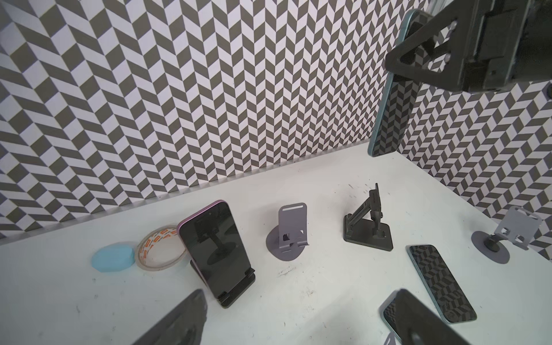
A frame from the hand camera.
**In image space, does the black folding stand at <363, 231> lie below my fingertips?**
No.

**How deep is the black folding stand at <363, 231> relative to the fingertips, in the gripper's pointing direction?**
0.307 meters.

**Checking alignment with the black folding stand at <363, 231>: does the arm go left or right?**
Right.

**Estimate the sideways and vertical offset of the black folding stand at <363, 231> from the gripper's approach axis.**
Right: 0.161 meters, down: 0.206 meters.

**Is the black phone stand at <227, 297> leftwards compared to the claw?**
Yes.

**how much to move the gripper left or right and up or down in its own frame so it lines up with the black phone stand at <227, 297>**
Left: 0.119 meters, down: 0.219 meters.

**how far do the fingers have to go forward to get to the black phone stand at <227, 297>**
0.158 meters.

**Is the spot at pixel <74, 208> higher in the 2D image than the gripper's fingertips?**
Yes.

